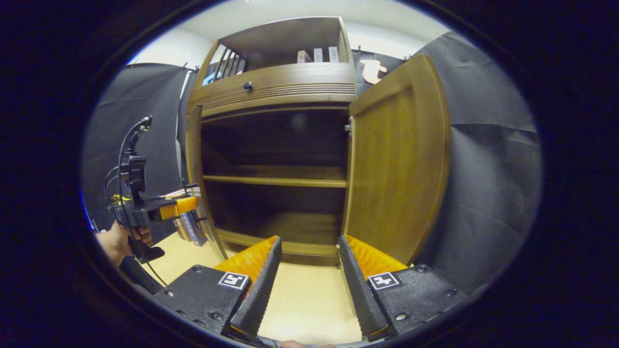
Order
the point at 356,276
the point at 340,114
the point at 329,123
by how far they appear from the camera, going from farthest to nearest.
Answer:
1. the point at 329,123
2. the point at 340,114
3. the point at 356,276

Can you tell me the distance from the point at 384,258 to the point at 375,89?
251mm

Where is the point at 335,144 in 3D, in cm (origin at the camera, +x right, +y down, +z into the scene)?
(12.2, -18.2, 72.1)

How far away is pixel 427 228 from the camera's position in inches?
4.19

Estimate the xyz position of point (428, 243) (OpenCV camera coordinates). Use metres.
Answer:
(0.784, 0.496, 0.725)

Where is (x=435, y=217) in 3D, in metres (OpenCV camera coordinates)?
(0.112, 0.040, 0.101)

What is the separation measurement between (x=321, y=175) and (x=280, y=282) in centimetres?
47.5

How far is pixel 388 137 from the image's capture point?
0.187 m

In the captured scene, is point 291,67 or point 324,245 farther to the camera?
point 324,245

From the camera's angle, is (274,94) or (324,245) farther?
(324,245)

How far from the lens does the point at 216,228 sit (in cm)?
59.5

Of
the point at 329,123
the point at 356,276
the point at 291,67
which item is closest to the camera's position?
the point at 356,276

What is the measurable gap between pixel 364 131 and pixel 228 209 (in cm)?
75.4

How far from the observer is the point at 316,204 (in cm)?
82.5

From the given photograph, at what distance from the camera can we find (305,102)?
36.3 cm

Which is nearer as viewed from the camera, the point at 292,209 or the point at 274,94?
the point at 274,94

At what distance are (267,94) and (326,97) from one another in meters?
0.162

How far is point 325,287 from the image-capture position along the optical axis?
1.374 ft

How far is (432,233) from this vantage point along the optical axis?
0.708 m

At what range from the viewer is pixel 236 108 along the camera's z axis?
37.4 cm

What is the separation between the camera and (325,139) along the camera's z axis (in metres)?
0.719

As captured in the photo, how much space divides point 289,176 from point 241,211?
50.3cm

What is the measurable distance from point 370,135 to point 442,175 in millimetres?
181
